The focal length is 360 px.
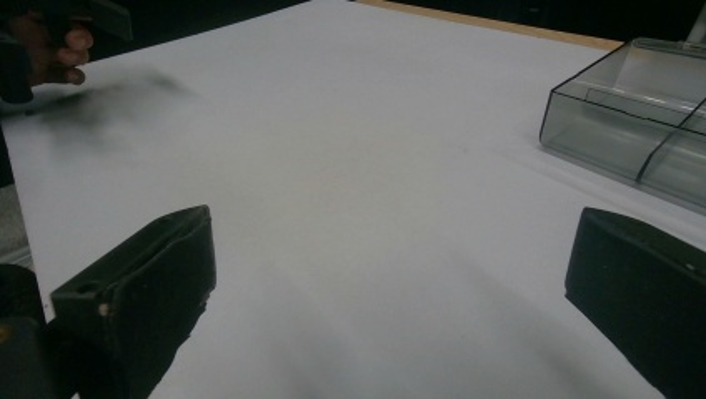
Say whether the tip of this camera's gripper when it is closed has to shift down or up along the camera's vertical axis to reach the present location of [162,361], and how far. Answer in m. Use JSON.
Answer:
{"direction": "down", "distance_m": 0.024}

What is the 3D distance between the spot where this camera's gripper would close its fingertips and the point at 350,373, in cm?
7.4

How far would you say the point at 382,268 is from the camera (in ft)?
0.611

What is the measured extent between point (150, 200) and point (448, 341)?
208 millimetres

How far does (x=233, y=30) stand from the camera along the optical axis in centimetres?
52.8

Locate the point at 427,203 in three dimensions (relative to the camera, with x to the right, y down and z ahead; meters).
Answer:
(0.045, 0.003, 0.220)

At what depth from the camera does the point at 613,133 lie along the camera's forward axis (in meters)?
0.206

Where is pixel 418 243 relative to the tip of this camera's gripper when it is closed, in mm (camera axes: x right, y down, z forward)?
(27, 18, 84)

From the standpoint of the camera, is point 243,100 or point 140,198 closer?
point 140,198

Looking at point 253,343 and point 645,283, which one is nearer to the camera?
point 645,283

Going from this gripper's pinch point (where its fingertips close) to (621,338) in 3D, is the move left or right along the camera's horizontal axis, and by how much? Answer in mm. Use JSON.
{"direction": "right", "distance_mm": 48}

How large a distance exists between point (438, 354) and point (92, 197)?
9.83 inches

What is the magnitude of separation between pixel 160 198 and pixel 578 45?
0.435 m

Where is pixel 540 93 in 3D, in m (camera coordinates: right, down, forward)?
(0.163, -0.092, 0.313)

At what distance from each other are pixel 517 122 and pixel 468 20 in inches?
10.41

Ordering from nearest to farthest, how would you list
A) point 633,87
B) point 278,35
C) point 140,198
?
1. point 140,198
2. point 633,87
3. point 278,35

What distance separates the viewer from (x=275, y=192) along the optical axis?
0.240 metres

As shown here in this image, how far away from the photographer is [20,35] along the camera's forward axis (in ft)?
1.065

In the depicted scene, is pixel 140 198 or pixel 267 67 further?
pixel 267 67

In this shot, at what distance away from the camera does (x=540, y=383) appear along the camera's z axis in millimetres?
139

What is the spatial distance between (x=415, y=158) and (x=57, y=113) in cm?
35.9

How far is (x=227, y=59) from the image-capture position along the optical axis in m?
0.443

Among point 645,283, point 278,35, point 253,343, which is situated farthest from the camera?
point 278,35

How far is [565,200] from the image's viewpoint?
212 mm

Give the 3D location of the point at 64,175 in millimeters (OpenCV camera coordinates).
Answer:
(-221, -18, 275)

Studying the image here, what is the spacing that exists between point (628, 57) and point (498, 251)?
0.714 feet

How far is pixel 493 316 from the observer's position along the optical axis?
0.528ft
